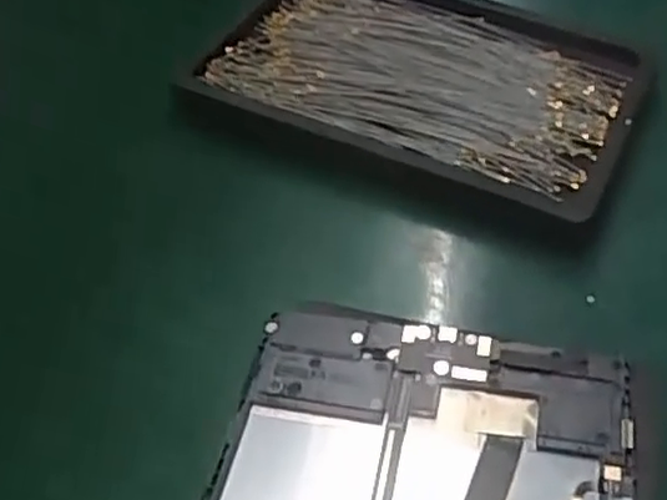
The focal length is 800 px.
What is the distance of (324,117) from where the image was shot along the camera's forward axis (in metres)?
0.432

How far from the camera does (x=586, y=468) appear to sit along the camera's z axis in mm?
286

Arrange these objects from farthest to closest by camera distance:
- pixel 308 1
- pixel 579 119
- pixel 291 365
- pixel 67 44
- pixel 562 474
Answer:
pixel 67 44 > pixel 308 1 > pixel 579 119 > pixel 291 365 > pixel 562 474

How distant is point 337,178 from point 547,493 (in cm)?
20.4

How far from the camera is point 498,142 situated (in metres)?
0.409

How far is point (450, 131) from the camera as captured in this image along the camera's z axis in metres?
0.417

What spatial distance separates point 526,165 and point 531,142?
0.014m

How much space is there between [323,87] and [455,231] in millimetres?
114

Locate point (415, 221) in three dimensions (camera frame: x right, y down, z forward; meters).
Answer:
(0.044, -0.015, 0.414)

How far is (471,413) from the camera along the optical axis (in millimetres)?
306

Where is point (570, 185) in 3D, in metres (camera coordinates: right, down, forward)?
(0.121, -0.033, 0.392)

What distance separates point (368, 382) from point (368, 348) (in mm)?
16

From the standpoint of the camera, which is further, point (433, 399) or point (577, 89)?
point (577, 89)

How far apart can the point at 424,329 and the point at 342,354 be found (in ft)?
0.114

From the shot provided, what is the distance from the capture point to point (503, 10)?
1.560 feet

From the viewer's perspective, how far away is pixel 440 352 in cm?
32.1

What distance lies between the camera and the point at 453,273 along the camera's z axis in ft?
1.247

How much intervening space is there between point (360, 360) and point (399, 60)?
19.9cm

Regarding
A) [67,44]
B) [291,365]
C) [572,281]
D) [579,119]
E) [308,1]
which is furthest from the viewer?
[67,44]

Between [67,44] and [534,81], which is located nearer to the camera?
[534,81]

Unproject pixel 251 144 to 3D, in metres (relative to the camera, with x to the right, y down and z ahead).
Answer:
(-0.043, -0.058, 0.443)

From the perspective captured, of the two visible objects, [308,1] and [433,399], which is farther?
[308,1]

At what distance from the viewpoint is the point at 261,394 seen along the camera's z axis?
316 millimetres
